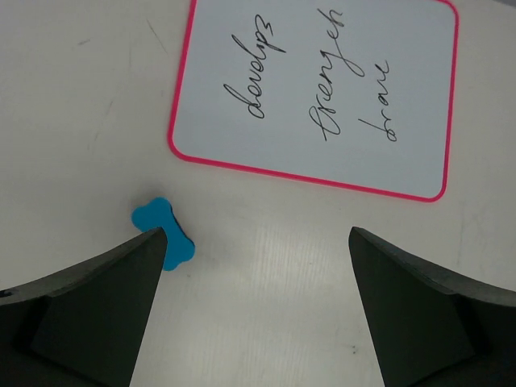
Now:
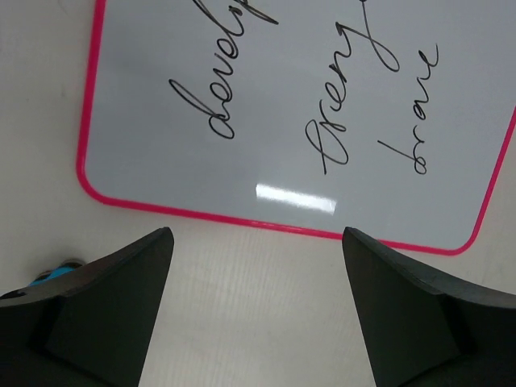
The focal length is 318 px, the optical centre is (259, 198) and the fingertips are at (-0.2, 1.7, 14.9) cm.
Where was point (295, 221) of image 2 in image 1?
[311, 174]
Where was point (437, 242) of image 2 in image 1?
[416, 191]
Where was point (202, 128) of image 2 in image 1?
[244, 112]
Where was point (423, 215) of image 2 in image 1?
[401, 170]
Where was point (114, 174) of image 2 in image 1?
[191, 141]
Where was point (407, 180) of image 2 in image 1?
[383, 145]
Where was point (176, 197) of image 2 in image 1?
[229, 156]
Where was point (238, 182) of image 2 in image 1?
[268, 146]
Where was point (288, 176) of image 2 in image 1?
[301, 143]
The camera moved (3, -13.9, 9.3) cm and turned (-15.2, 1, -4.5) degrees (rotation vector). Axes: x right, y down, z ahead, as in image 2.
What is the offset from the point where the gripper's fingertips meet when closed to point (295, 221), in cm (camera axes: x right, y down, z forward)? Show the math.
Same point in image 1: (311, 174)
Lens distortion: small
With the camera's turn undone = (311, 174) rotated by (15.2, -1, 4.5) degrees = (313, 90)
Disparity in y = 90 - 221 = -131 px
Pixels from centre = 90 - 198 = -108 px
Depth = (focal length × move down - pixels from centre × move ahead) / disparity = (318 × (-13.9) - (-108) × 9.3) / (-131) = (-4420.2 - (-1004.4)) / (-131) = -3415.8 / (-131) = 26.1 cm
Right of the camera = (x - centre x) × depth / focal length = (295 - 259) × 26.1 / 318 = 3.0 cm
Down from the camera = (y - centre y) × depth / focal length = (221 - 198) × 26.1 / 318 = 1.9 cm
From the fingertips = (right, down, depth) - fingertips = (3.0, 1.9, 26.1) - (-0.2, 1.7, 14.9) = (3.2, 0.2, 11.2) cm
Between the fingers? no
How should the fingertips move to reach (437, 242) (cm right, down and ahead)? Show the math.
Same point in image 1: (416, 191)
Lens distortion: small
With the camera's turn undone = (416, 191) rotated by (15.2, -1, 4.5) degrees = (418, 117)
Disparity in y = 117 - 242 = -125 px
Pixels from centre = 117 - 198 = -81 px
Depth = (focal length × move down - pixels from centre × move ahead) / disparity = (318 × (-13.9) - (-81) × 9.3) / (-125) = (-4420.2 - (-753.3)) / (-125) = -3666.9 / (-125) = 29.3 cm
Right of the camera = (x - centre x) × depth / focal length = (437 - 259) × 29.3 / 318 = 16.4 cm
Down from the camera = (y - centre y) × depth / focal length = (242 - 198) × 29.3 / 318 = 4.1 cm
From the fingertips = (right, down, depth) - fingertips = (16.4, 4.1, 29.3) - (-0.2, 1.7, 14.9) = (16.6, 2.4, 14.4) cm
Between the fingers? no
